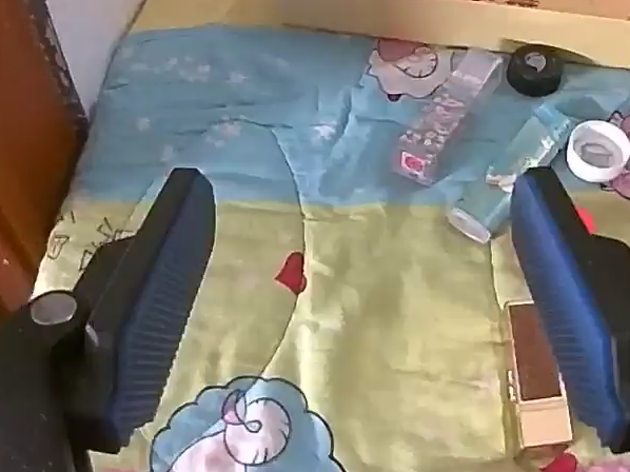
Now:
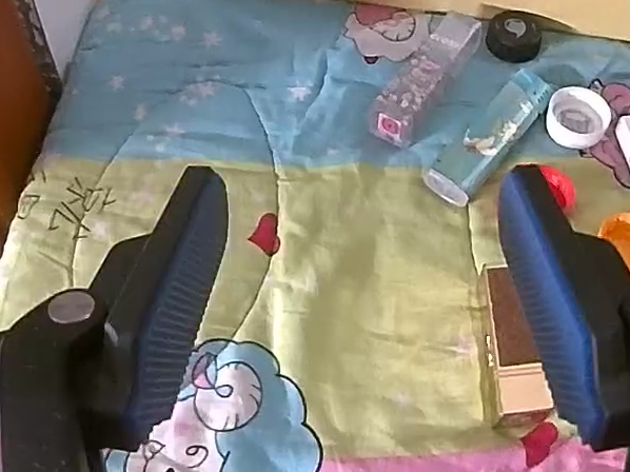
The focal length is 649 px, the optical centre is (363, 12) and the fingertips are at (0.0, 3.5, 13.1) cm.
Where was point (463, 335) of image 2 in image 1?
[486, 370]
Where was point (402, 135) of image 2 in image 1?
[426, 173]
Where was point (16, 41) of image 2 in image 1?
[42, 83]
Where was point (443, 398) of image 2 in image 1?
[466, 432]
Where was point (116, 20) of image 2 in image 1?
[141, 60]
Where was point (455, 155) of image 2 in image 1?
[478, 192]
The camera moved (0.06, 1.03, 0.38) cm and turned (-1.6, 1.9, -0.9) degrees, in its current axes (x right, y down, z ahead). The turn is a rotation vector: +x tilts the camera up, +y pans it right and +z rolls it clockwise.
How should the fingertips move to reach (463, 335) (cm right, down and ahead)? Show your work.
Match in image 1: (486, 370)
Lens distortion: too large to triangulate
Estimated depth: about 21.4 cm
Right of the camera: about 3.7 cm
Down from the camera: about 11.8 cm
Offset = (right, down, depth) - fingertips = (3.7, 11.8, 21.4) - (0.0, 3.5, 13.1) = (3.7, 8.3, 8.3) cm
If I closed now, would that point be between the fingertips? no
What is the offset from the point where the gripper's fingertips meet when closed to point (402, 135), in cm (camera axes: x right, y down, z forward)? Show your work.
Match in image 1: (426, 173)
Lens distortion: too large to triangulate
Estimated depth: about 28.6 cm
Right of the camera = (x - centre x) * depth / focal length = (402 - 363) * 28.6 / 649 = 1.7 cm
Down from the camera = (y - centre y) * depth / focal length = (135 - 12) * 28.6 / 649 = 5.4 cm
Offset = (right, down, depth) - fingertips = (1.7, 5.4, 28.6) - (0.0, 3.5, 13.1) = (1.7, 1.9, 15.5) cm
If I closed now, would that point be between the fingertips? no
